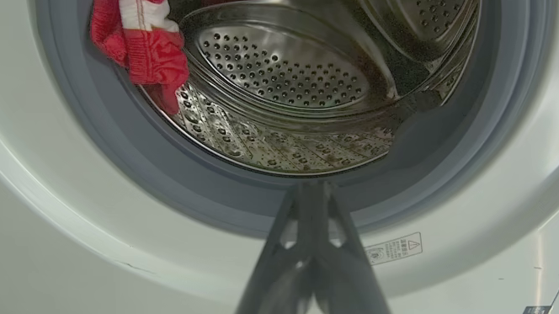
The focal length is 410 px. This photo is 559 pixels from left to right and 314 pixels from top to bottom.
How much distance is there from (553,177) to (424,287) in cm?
14.7

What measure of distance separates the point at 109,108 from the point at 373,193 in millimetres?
226

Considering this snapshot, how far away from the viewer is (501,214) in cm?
33.0

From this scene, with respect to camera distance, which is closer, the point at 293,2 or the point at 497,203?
the point at 497,203

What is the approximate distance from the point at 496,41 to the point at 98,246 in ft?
1.208

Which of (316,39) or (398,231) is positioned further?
(316,39)

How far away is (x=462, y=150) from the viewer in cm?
30.4

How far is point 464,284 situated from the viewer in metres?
0.357

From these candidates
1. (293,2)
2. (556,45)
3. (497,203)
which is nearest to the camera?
(556,45)

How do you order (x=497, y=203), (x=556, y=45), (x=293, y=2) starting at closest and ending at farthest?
(x=556, y=45) → (x=497, y=203) → (x=293, y=2)

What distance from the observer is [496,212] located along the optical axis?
0.330 m

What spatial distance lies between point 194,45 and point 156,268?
0.412 meters

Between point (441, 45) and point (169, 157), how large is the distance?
0.442 metres

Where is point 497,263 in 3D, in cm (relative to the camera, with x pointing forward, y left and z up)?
(34.0, -18.8, -9.3)

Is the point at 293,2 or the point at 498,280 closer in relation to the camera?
the point at 498,280

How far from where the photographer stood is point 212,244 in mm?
398

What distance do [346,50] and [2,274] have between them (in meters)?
0.544

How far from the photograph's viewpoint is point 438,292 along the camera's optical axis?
1.204 feet

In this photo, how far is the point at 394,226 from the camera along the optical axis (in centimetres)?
35.7

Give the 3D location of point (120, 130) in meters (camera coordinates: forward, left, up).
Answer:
(0.342, 0.125, 0.020)

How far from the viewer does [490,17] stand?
0.844 ft

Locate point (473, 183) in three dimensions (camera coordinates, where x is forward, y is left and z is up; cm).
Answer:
(32.1, -15.6, -2.1)

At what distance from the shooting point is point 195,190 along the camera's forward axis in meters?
0.367
